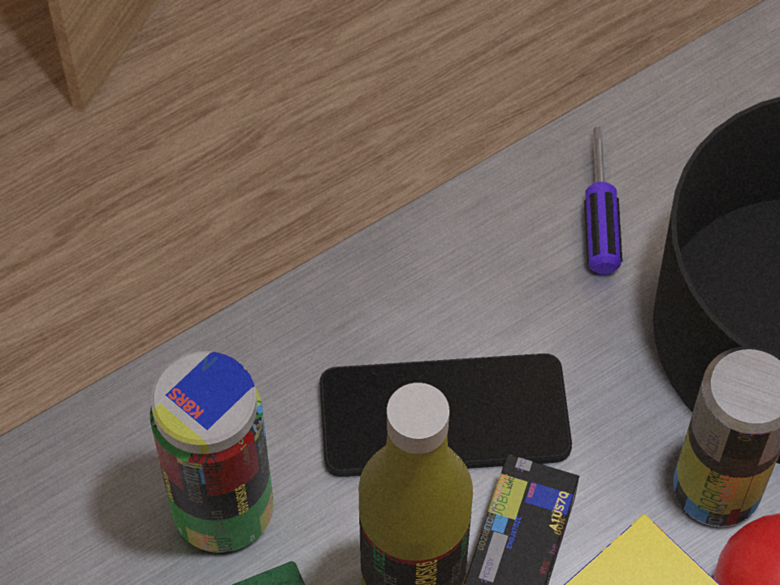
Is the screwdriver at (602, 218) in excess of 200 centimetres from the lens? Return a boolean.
False

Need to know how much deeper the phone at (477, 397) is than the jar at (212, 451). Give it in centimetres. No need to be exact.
Roughly 16 centimetres.

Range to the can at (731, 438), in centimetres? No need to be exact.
Roughly 107 centimetres.

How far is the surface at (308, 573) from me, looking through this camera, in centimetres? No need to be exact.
Roughly 116 centimetres.

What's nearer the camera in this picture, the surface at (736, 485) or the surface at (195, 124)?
The surface at (736, 485).

